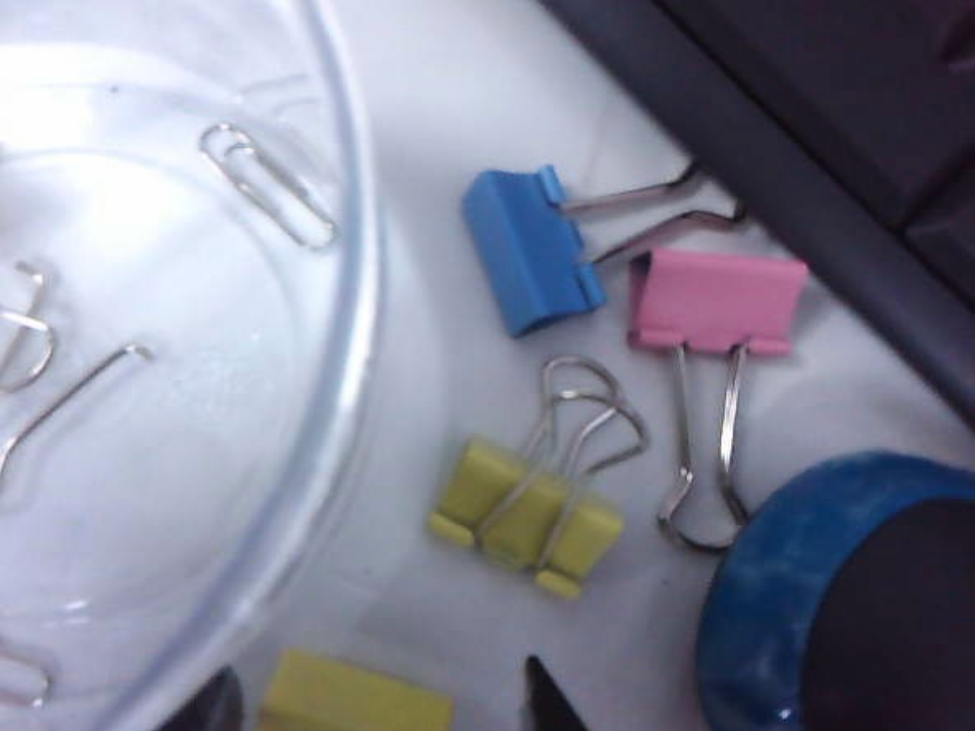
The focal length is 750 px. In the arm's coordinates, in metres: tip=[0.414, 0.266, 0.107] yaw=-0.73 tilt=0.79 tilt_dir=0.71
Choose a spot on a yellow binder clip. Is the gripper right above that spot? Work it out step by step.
Yellow binder clip: at (353, 713)
Where the gripper would land: (383, 649)
Offset right in the picture ≈ -0.005 m
Offset up in the picture ≈ -0.007 m
Picture right, in the arm's axes = (cos(yaw), sin(yaw)) = (cos(-0.73), sin(-0.73)) = (0.745, -0.667)
Picture up, in the arm's axes = (-sin(yaw), cos(yaw)) = (0.667, 0.745)
Move = offset right * picture right + offset up * picture up = -0.005 * (0.745, -0.667) + (-0.007) * (0.667, 0.745) = (-0.008, -0.002) m
Goal = tip + move = (0.414, 0.266) + (-0.008, -0.002) = (0.406, 0.264) m
Distance to move = sqrt((-0.008)^2 + (-0.002)^2) = 0.008 m
Lined up (within 0.02 m)? 0.008 < 0.02, so yes
